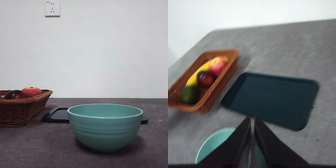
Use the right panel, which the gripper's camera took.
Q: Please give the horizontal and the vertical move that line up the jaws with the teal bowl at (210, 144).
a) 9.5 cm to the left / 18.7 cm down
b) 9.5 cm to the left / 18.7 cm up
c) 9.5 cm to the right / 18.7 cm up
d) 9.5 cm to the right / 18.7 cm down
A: a
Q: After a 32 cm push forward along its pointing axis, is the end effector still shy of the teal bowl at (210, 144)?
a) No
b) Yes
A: a
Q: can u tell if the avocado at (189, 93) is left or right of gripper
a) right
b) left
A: b
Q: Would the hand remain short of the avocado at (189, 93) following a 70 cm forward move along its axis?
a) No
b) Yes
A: a
